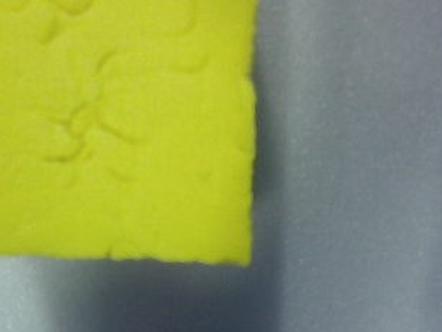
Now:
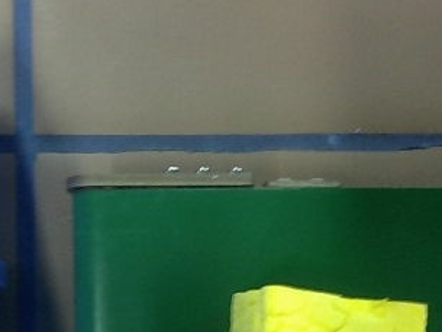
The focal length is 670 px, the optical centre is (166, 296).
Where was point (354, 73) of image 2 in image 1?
out of view
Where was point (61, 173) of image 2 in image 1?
out of view
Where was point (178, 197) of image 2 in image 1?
out of view
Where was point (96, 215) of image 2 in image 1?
out of view
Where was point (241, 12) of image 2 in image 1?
out of view
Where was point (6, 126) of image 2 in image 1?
out of view
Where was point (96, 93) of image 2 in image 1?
out of view
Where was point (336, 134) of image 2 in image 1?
out of view
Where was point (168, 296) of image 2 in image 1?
out of view
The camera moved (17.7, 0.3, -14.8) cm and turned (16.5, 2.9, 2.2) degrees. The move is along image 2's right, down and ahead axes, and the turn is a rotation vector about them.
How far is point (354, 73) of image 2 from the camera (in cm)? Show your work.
Same point in image 1: out of view, so can't triangulate
Depth by eye ≈ 35.8 cm
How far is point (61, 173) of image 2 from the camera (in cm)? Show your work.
Same point in image 1: out of view, so can't triangulate
Depth by eye ≈ 35.6 cm
